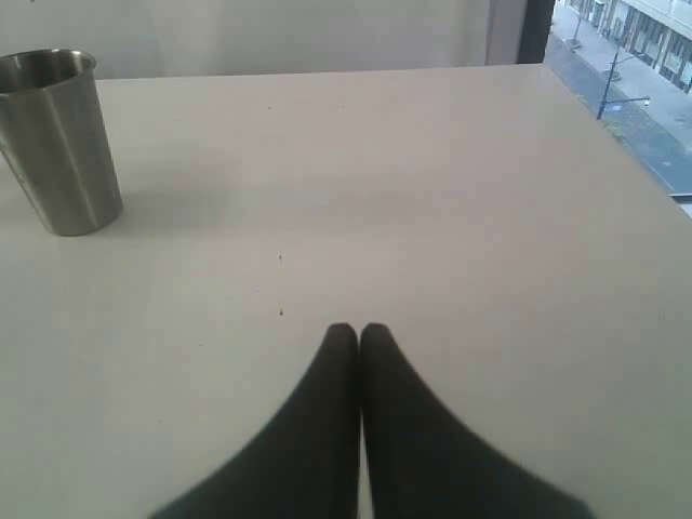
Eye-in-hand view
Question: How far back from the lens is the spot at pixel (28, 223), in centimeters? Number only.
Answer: 45.0

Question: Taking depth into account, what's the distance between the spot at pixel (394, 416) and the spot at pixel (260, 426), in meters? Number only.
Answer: 0.230

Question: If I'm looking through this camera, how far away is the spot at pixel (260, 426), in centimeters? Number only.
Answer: 28.9

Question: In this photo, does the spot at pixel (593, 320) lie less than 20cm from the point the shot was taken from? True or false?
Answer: False

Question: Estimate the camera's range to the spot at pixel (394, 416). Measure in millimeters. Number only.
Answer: 79

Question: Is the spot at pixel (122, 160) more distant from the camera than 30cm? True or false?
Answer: True

